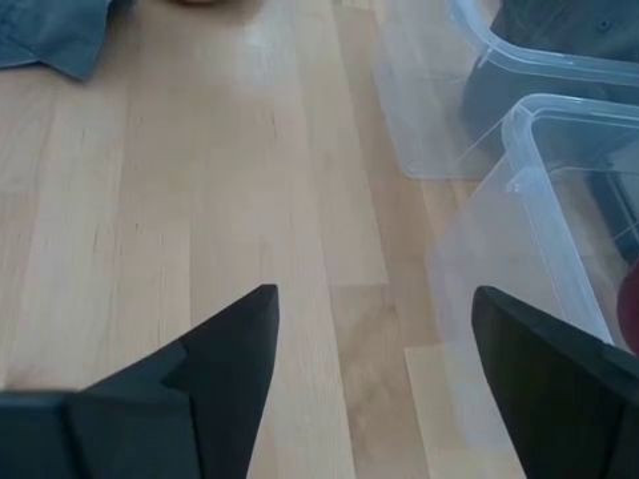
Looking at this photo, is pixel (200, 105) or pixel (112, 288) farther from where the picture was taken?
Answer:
Pixel (200, 105) is further.
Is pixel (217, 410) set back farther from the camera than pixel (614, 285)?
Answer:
Nope.
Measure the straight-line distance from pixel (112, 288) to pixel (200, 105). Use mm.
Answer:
My estimate is 166 millimetres.
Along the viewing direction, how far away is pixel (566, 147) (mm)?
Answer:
249 millimetres or so.
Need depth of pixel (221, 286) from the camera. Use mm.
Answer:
About 286 millimetres.
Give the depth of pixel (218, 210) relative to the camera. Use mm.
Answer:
313 millimetres, roughly.
